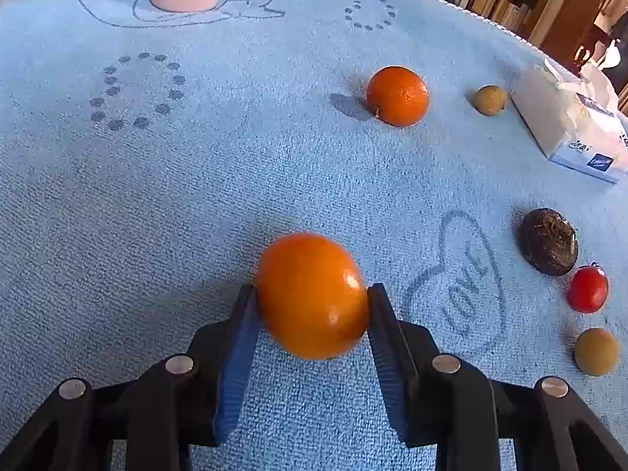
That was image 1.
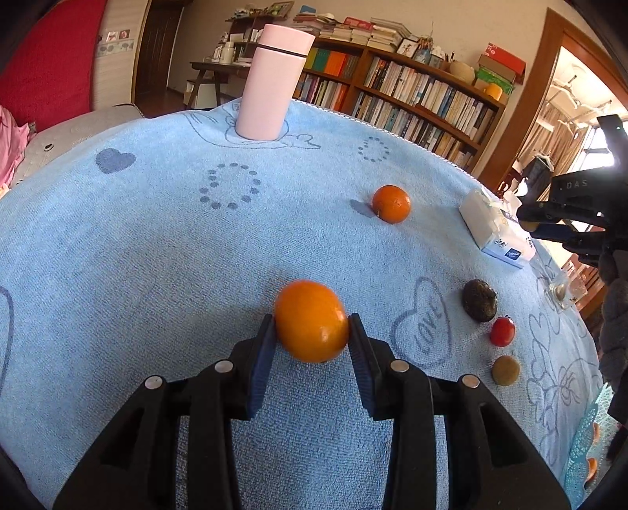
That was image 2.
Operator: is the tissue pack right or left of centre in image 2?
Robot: right
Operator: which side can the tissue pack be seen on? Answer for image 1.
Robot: right
